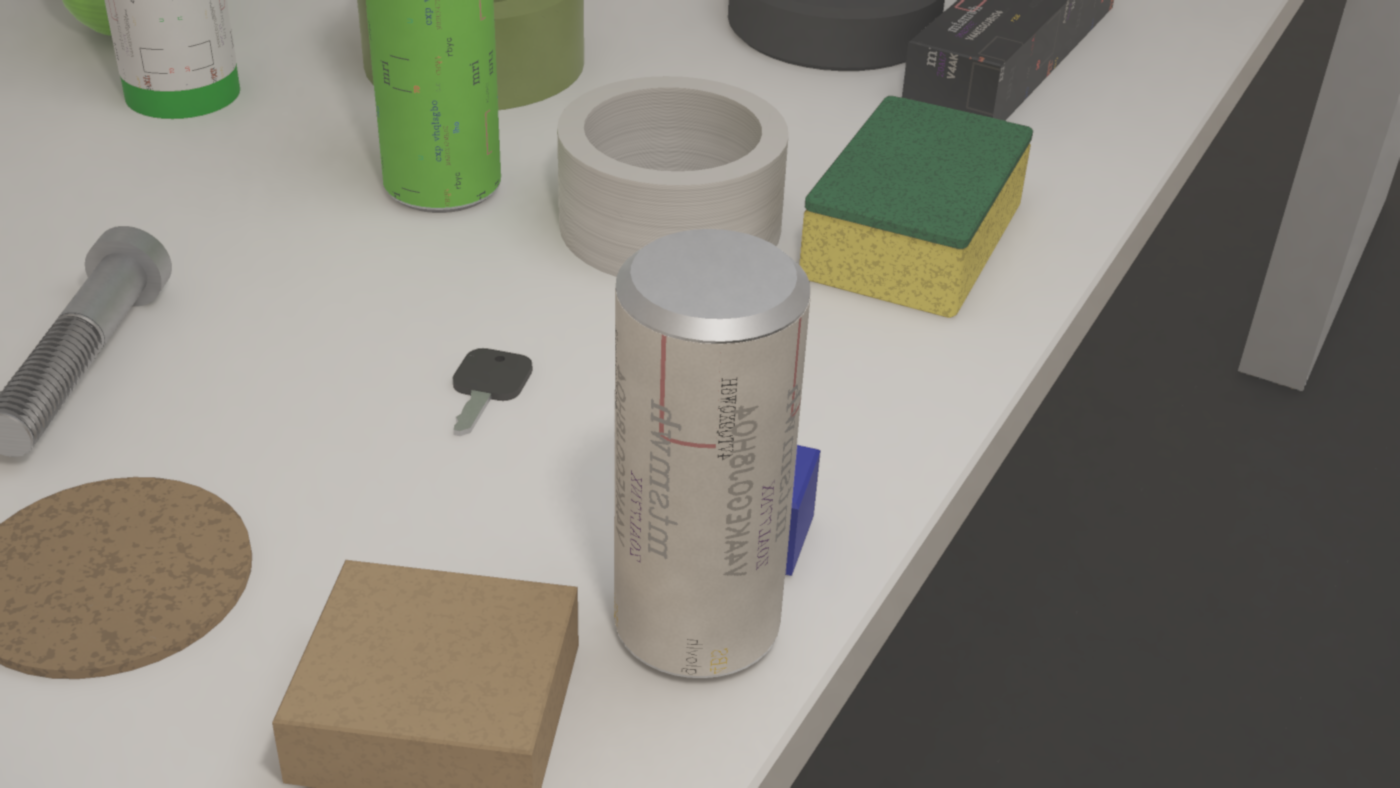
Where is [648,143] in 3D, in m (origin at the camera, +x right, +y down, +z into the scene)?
(-0.023, -0.114, 0.726)

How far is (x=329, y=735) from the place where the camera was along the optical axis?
44.0cm

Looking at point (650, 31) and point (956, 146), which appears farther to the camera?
point (650, 31)

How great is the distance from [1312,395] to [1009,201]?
1.670m

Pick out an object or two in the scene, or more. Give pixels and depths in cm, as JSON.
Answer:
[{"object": "sponge", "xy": [915, 205], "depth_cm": 65.2}, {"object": "coaster", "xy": [117, 576], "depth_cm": 51.6}]

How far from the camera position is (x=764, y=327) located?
1.368ft

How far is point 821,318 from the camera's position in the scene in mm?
655

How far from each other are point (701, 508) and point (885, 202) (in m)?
0.245

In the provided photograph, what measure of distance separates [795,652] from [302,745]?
0.504 feet

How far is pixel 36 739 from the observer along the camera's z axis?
18.36 inches

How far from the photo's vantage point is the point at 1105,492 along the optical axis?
202.8cm

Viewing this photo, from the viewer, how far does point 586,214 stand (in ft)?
2.188

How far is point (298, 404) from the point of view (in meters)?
0.597

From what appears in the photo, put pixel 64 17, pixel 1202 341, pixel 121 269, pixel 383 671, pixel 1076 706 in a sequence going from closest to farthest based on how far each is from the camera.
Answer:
pixel 383 671
pixel 121 269
pixel 64 17
pixel 1076 706
pixel 1202 341

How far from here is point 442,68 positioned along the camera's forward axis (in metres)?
0.666

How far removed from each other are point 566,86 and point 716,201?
0.194 metres

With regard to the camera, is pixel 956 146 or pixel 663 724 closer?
pixel 663 724

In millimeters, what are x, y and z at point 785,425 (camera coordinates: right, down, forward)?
(24, 9, 444)
